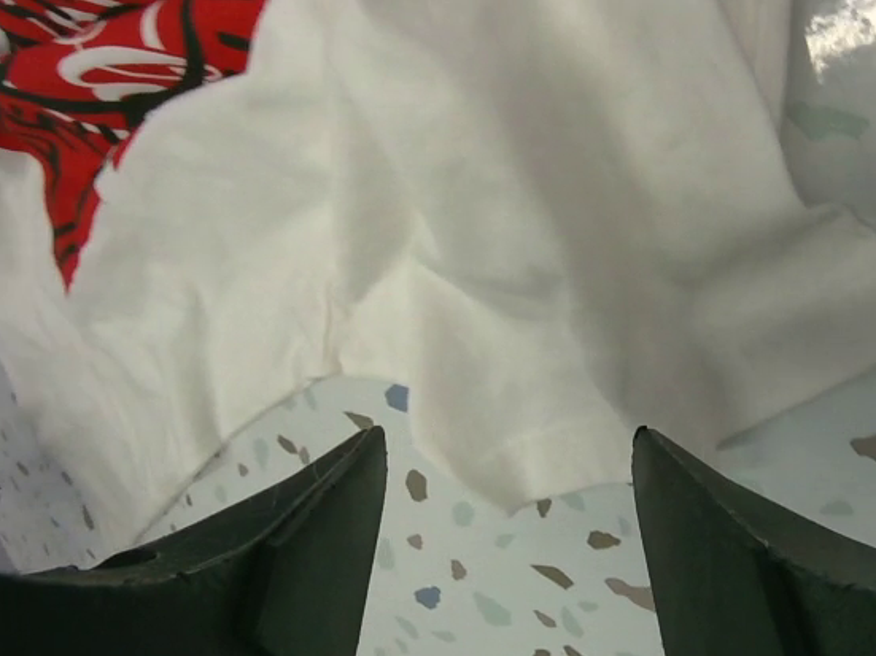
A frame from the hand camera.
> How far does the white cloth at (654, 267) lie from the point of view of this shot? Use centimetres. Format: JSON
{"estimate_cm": 18.2}
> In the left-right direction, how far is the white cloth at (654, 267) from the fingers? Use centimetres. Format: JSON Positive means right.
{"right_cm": 4.2}
